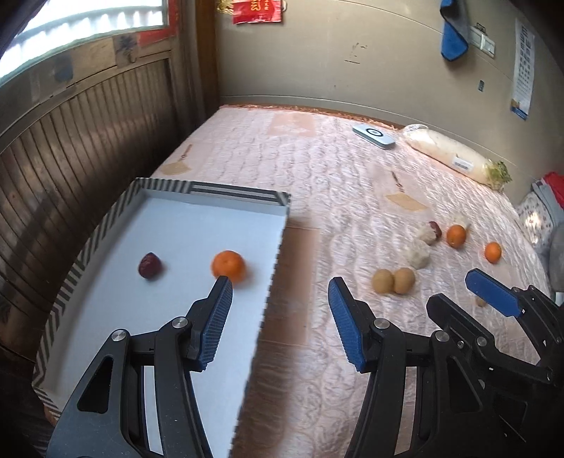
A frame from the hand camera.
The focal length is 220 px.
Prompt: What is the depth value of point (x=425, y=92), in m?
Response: 0.533 metres

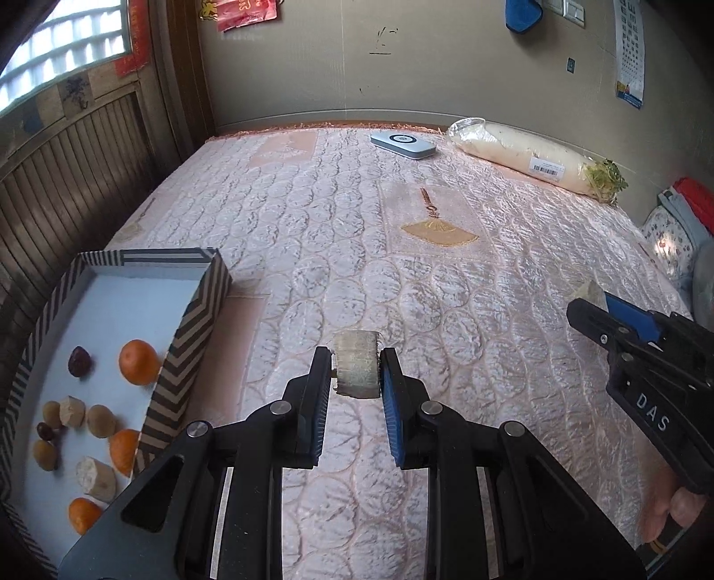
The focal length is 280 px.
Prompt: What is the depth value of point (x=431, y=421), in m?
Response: 0.072 metres

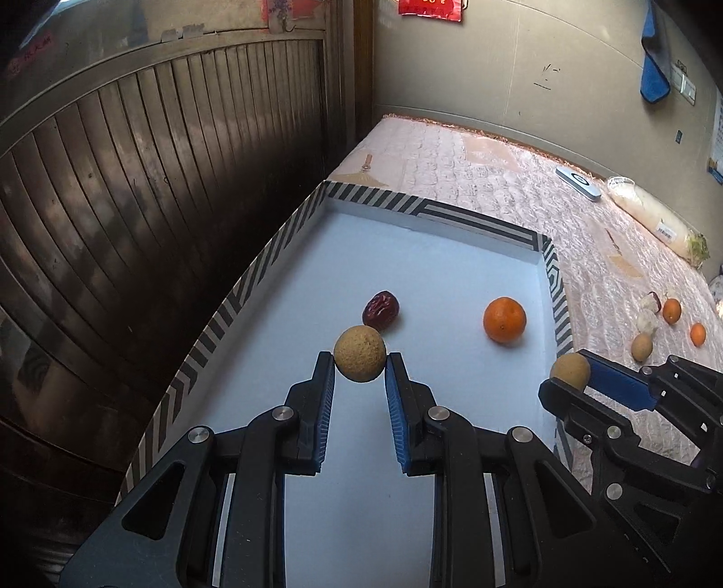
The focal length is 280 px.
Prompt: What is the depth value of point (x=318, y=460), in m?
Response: 0.069 metres

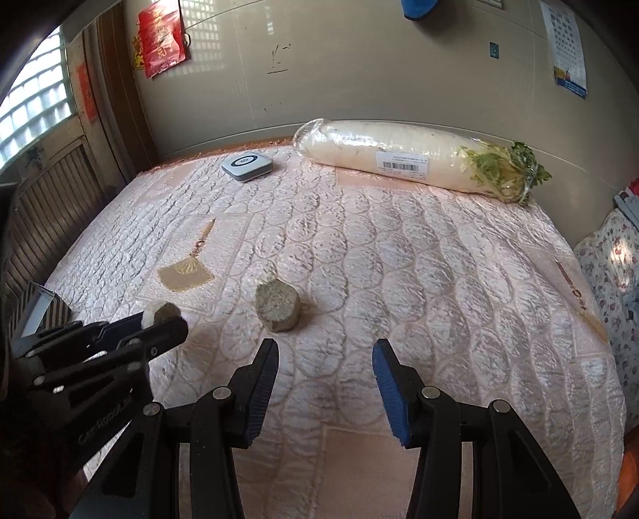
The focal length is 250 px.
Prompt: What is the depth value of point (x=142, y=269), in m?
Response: 0.221 metres

